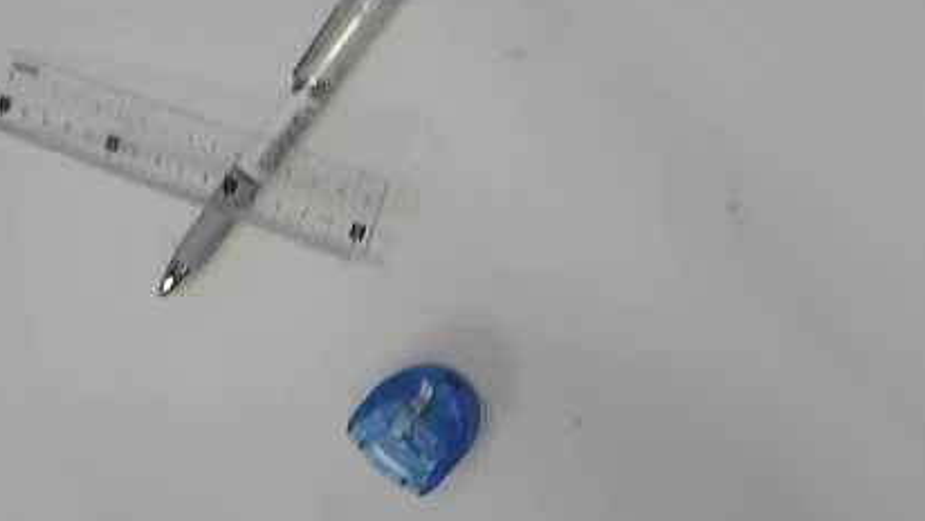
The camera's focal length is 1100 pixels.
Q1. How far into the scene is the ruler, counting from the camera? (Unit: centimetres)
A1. 38.5 centimetres

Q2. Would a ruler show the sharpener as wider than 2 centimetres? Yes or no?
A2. yes

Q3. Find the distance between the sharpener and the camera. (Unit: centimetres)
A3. 35.4 centimetres

